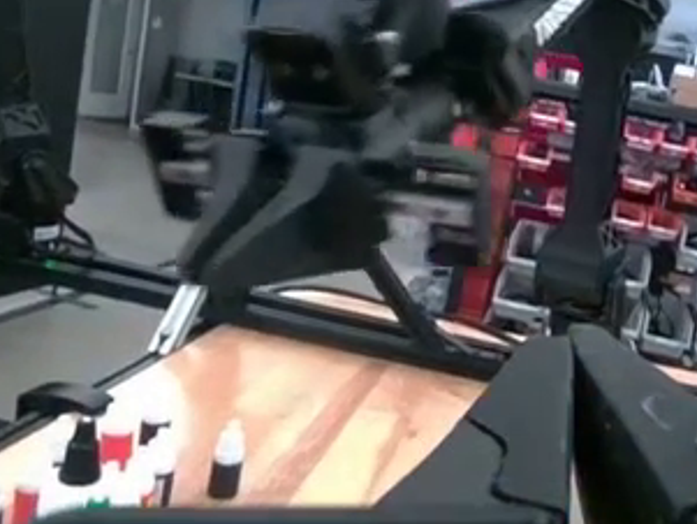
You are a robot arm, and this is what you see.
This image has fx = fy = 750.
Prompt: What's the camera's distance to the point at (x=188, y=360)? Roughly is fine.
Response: 71 cm.

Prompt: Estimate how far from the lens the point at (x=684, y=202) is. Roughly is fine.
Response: 210 cm.

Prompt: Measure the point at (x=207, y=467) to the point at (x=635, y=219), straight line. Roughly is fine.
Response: 190 cm.

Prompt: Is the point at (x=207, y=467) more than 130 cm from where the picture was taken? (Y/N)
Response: N.

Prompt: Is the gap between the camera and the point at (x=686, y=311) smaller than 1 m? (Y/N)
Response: N.

